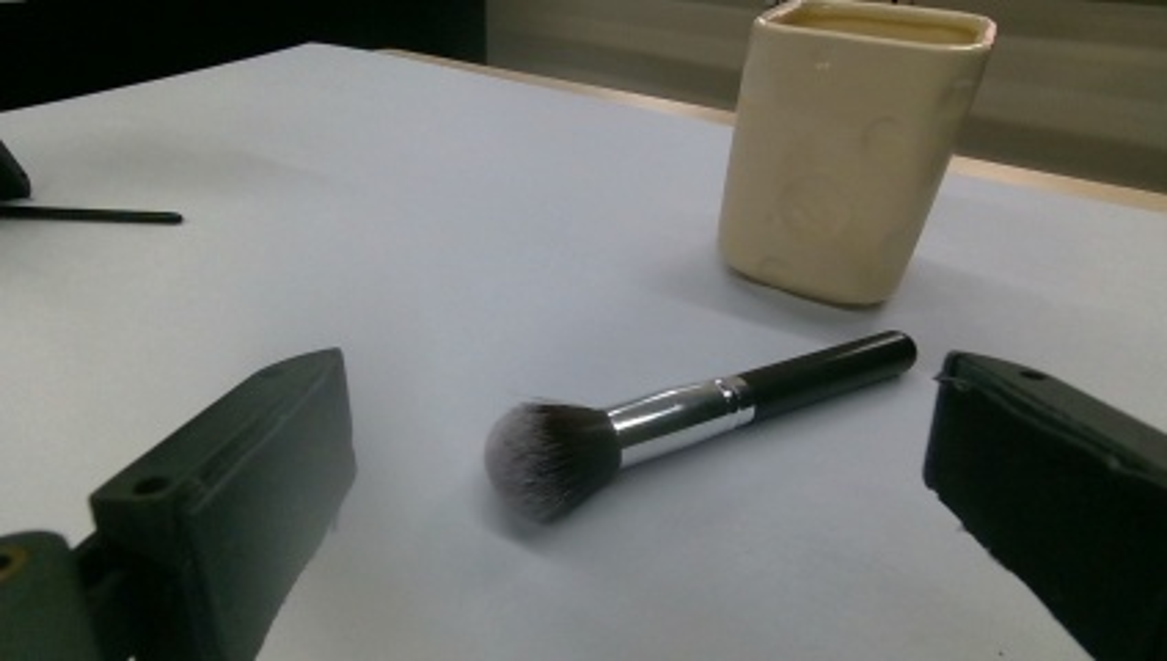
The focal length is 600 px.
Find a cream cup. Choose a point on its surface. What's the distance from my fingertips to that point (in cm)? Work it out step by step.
Where the fingertips would meet: pixel (629, 363), depth ~ 11.2 cm
Cream cup: pixel (854, 152), depth ~ 22.2 cm
Forward = object depth - fingertip depth = 22.2 - 11.2 = 11.0 cm
Right of the fingertips ~ 9.3 cm
Down from the fingertips ~ -7.2 cm
Total distance = sqrt(forward**2 + right**2 + down**2) = sqrt(11.0**2 + 9.3**2 + (-7.2)**2) = 16.1 cm
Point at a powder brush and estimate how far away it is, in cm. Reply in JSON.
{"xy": [661, 420], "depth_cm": 18.8}
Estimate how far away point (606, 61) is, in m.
1.58
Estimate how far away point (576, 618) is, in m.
0.15
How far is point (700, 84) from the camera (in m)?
1.49
